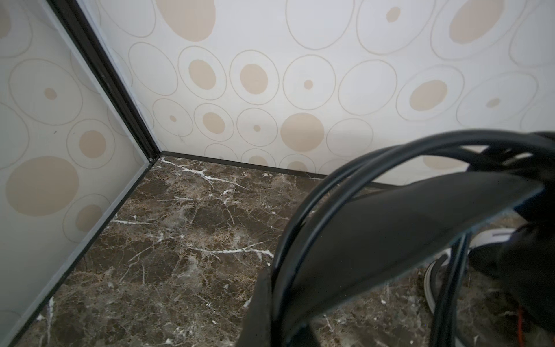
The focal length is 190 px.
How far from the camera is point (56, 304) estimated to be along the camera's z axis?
1.076ft

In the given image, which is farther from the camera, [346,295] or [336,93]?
[336,93]

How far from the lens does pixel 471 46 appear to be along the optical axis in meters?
0.300

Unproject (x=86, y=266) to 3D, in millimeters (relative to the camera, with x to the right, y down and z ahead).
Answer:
(-355, 164, 366)

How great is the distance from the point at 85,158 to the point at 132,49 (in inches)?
9.49

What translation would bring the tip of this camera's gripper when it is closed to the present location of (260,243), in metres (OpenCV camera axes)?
(-0.030, 0.082, 0.303)

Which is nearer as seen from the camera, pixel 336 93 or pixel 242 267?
pixel 242 267

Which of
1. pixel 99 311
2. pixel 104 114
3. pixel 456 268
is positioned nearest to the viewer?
pixel 456 268

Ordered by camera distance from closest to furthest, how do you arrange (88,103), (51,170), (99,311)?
(99,311), (51,170), (88,103)

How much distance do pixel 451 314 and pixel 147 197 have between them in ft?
1.765

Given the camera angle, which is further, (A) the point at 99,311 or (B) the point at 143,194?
(B) the point at 143,194

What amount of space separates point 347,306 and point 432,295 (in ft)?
0.481

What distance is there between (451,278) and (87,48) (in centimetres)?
61.0

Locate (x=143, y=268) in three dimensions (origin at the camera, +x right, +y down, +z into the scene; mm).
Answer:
(-248, 167, 365)

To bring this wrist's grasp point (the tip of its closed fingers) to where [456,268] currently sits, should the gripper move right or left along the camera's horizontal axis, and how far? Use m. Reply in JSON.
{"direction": "right", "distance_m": 0.103}

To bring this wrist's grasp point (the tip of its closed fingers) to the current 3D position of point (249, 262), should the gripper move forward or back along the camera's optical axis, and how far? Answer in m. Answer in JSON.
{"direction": "forward", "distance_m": 0.278}

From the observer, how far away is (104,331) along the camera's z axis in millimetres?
306

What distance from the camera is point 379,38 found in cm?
31.5

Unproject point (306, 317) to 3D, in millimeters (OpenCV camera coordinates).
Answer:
(10, 42, 60)

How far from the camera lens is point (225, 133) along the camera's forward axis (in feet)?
1.669

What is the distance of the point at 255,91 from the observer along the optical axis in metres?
0.417

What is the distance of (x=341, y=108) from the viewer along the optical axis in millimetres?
412

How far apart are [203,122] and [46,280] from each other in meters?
0.426

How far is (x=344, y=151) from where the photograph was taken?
0.485 metres

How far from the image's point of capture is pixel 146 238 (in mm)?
401

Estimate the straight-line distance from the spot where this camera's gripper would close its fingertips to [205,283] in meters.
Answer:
0.315

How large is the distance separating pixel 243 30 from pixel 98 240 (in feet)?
1.570
